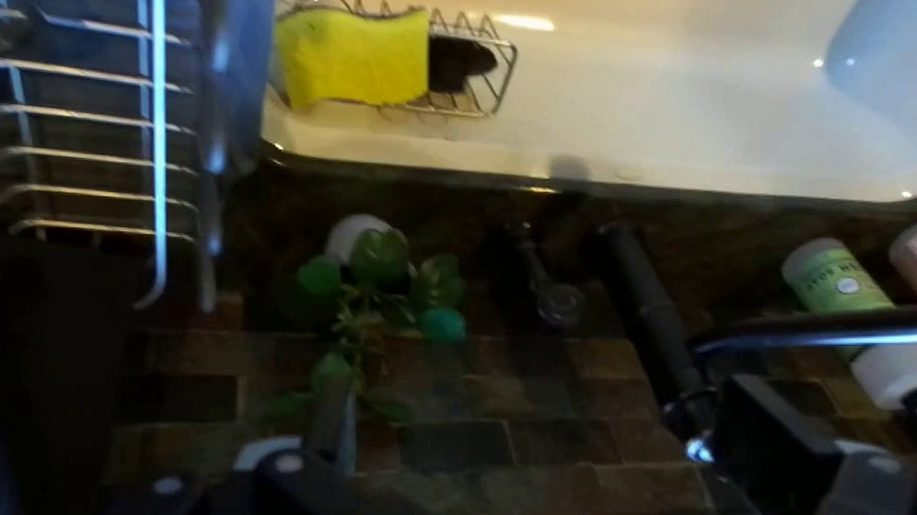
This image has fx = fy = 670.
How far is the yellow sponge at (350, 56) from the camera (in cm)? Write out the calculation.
Real span ≈ 11.7 cm
Endpoints: (280, 59), (427, 53)
Span in the image = √((427 - 280)² + (59 - 53)²) = 147 px
Distance = focal length × real span / span in the image = 670 × 11.7 / 147 = 53.3 cm
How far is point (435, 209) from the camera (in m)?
0.592
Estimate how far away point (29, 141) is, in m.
0.435
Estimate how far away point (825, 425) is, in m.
0.674
